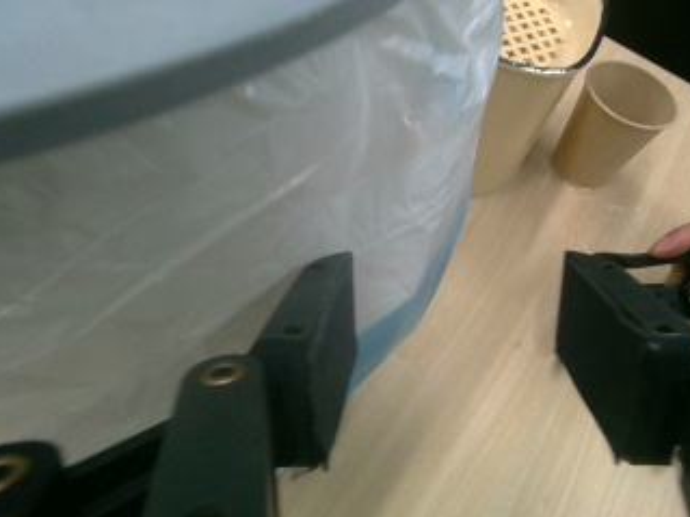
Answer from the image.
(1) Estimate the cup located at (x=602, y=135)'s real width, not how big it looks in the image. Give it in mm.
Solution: about 56 millimeters
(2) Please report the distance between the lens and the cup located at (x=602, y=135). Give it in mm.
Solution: about 345 millimeters
